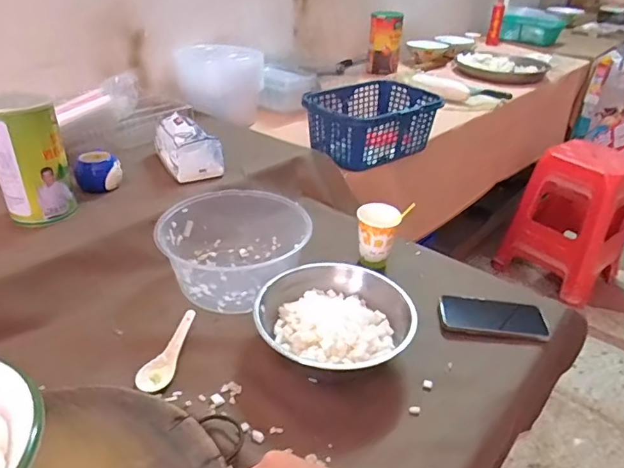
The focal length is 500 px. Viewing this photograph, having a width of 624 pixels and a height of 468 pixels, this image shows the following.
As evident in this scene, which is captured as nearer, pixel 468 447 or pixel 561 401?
pixel 468 447

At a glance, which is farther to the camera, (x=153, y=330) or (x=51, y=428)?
(x=153, y=330)

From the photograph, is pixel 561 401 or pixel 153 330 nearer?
pixel 153 330

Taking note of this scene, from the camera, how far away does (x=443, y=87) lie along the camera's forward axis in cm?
168.1

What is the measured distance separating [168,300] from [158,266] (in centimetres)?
5.9

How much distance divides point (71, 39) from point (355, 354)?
0.966 metres

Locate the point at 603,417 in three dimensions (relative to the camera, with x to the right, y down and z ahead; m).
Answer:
(0.855, 0.540, 1.454)

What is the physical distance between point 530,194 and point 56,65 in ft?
5.292

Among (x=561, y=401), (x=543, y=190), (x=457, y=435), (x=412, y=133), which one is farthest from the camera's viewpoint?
(x=543, y=190)

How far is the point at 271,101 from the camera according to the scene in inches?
58.27

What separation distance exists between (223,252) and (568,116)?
1.953 m

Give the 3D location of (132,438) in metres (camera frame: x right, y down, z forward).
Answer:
(-0.184, 0.209, 0.508)

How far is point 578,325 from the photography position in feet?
2.517

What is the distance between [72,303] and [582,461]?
4.369ft

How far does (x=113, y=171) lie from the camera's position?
880mm

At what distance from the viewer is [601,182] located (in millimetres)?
1725

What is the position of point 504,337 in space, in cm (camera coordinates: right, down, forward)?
(27.5, 14.8, 70.8)

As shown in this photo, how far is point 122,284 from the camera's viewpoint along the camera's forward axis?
28.11 inches

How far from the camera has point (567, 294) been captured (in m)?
1.964

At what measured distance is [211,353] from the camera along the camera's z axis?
2.166ft

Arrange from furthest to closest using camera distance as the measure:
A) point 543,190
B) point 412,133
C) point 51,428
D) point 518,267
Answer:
1. point 518,267
2. point 543,190
3. point 412,133
4. point 51,428

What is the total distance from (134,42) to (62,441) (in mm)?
1073

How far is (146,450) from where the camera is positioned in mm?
499
